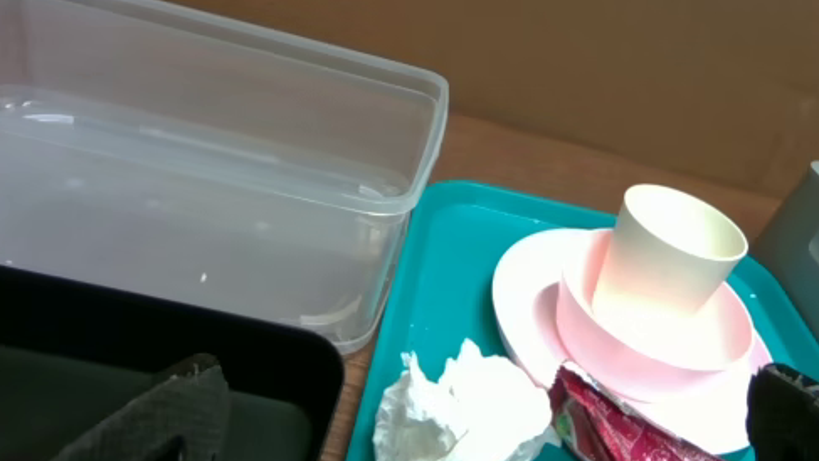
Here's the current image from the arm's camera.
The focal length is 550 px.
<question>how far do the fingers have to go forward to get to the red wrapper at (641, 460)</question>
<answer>roughly 0.095 meters</answer>
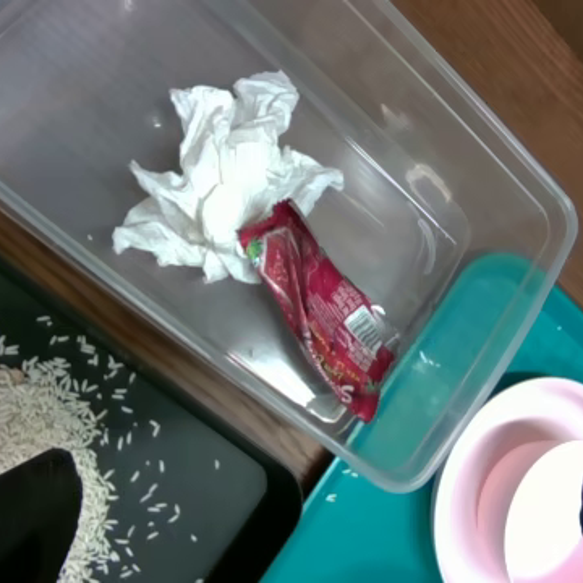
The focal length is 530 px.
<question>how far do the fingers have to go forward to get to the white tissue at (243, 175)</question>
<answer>roughly 0.204 meters</answer>
